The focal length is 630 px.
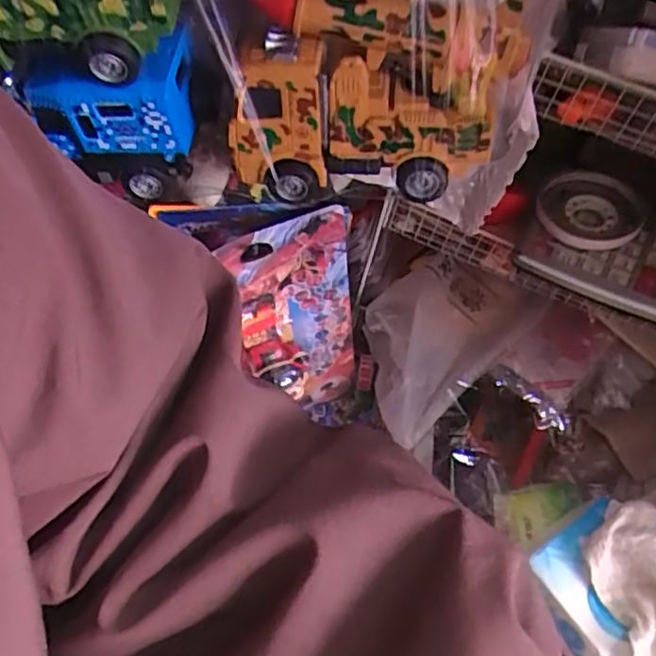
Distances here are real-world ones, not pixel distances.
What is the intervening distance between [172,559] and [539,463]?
423 millimetres

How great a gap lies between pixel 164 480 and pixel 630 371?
470mm

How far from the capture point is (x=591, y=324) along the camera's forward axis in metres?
0.57

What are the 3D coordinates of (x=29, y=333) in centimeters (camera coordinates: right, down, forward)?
(-9.5, 0.2, 19.9)

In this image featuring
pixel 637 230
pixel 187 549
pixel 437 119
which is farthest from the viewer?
pixel 637 230

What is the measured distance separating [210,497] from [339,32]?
0.22 metres

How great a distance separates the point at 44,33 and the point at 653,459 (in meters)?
0.53

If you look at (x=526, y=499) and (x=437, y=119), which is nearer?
(x=437, y=119)

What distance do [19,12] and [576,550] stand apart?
0.48m

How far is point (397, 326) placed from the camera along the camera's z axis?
600mm

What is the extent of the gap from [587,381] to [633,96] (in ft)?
0.86

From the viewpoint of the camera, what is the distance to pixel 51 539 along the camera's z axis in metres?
0.24

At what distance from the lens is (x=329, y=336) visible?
56.8 cm

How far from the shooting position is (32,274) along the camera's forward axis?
0.639ft

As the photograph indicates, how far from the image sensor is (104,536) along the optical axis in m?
0.24

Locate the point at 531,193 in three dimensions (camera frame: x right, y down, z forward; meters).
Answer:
(0.167, -0.110, 0.520)

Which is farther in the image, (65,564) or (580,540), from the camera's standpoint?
(580,540)

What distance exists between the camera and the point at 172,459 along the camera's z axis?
23.8 cm

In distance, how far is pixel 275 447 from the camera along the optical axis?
0.886ft

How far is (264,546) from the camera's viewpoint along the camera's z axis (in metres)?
0.23

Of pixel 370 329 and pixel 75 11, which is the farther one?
pixel 370 329

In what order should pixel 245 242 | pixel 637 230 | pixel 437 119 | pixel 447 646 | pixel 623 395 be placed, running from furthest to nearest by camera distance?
pixel 623 395
pixel 637 230
pixel 245 242
pixel 437 119
pixel 447 646

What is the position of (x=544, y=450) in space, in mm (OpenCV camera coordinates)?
(192, 109, 572)
